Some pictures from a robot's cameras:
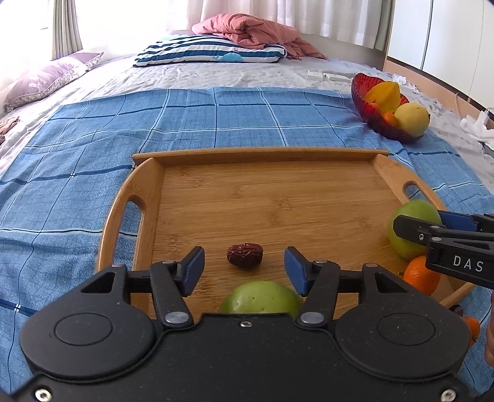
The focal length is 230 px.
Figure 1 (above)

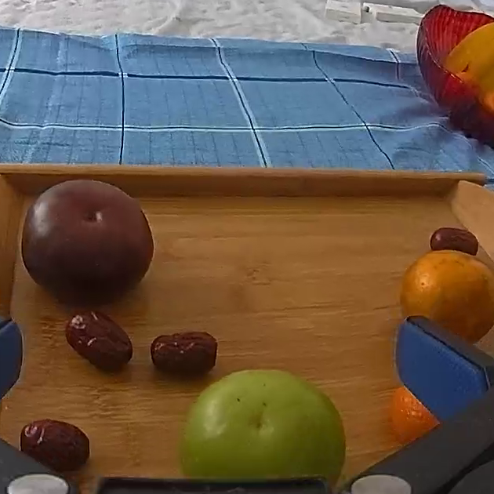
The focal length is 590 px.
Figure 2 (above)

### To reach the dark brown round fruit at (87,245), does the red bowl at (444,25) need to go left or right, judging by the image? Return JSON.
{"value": "left"}

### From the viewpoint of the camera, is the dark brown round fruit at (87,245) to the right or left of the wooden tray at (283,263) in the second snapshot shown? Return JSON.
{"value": "left"}

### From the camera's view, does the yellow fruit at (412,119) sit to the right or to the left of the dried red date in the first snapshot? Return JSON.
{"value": "right"}

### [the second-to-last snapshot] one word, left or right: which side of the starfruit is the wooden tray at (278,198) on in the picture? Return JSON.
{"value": "left"}

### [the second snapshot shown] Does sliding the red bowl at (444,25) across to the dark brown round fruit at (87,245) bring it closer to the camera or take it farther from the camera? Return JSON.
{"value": "closer"}

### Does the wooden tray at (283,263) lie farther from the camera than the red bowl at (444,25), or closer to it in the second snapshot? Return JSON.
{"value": "closer"}

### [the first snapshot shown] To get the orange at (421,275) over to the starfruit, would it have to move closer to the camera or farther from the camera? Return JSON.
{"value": "farther"}

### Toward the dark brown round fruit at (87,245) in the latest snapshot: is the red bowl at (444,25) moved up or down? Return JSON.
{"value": "down"}

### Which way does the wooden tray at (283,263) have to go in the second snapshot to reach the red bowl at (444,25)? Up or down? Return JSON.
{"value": "up"}

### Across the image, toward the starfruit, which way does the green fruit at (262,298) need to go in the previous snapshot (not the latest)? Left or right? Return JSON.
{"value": "right"}

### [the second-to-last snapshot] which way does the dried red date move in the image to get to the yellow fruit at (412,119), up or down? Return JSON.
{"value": "up"}

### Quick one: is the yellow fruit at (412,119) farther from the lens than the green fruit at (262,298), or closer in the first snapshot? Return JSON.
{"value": "farther"}

